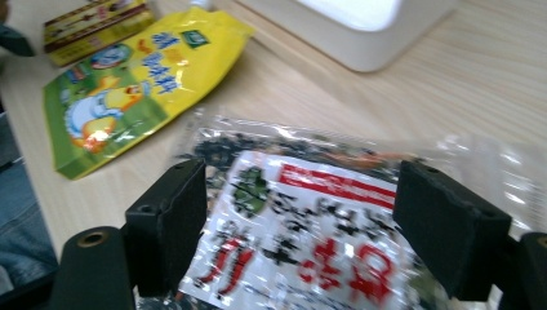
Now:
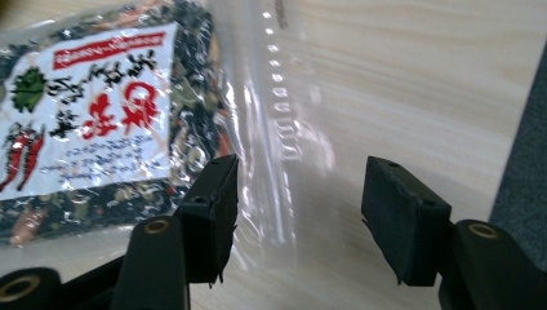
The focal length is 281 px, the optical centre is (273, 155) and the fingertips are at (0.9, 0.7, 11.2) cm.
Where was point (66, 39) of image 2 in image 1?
[297, 156]
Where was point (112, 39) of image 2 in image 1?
[348, 179]
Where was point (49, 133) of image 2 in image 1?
[262, 251]
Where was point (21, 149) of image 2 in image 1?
[229, 251]
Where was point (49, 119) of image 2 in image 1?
[266, 236]
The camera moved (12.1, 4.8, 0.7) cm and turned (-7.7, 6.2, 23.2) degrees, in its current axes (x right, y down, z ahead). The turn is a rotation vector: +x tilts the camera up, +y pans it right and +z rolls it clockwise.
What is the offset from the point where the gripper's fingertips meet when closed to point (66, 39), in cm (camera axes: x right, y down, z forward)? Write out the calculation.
In image 1: (297, 156)
Lens distortion: small
With the camera's turn undone = (297, 156) rotated by (7.7, -6.2, -23.2) degrees = (258, 116)
Parallax in x = 258 − 66 = 192 px
Pixels from centre = 258 − 273 = -15 px
Depth = (focal length × move right − pixels from centre × move ahead) ÷ parallax = (281 × 12.1 − (-15) × 0.7) ÷ 192 = (3400.1 − (-10.5)) ÷ 192 = 3410.6 ÷ 192 = 17.8 cm
Right of the camera = (x − centre x) × depth ÷ focal length = (66 − 273) × 17.8 ÷ 281 = -13.1 cm
Down from the camera = (y − centre y) × depth ÷ focal length = (39 − 155) × 17.8 ÷ 281 = -7.3 cm
From the fingertips = (right, down, depth) − fingertips = (-13.1, -7.3, 17.8) − (0.9, 0.7, 11.2) = (-14.0, -8.0, 6.6) cm
Between the fingers? no
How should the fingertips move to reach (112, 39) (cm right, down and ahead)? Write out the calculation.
In image 1: (348, 179)
Lens distortion: small
With the camera's turn undone = (348, 179) rotated by (7.7, -6.2, -23.2) degrees = (313, 117)
Parallax in x = 313 − 112 = 201 px
Pixels from centre = 313 − 273 = 40 px
Depth = (focal length × move right − pixels from centre × move ahead) ÷ parallax = (281 × 12.1 − 40 × 0.7) ÷ 201 = (3400.1 − 28) ÷ 201 = 3372.1 ÷ 201 = 16.8 cm
Right of the camera = (x − centre x) × depth ÷ focal length = (112 − 273) × 16.8 ÷ 281 = -9.6 cm
Down from the camera = (y − centre y) × depth ÷ focal length = (39 − 155) × 16.8 ÷ 281 = -6.9 cm
From the fingertips = (right, down, depth) − fingertips = (-9.6, -6.9, 16.8) − (0.9, 0.7, 11.2) = (-10.5, -7.6, 5.6) cm
Between the fingers? no
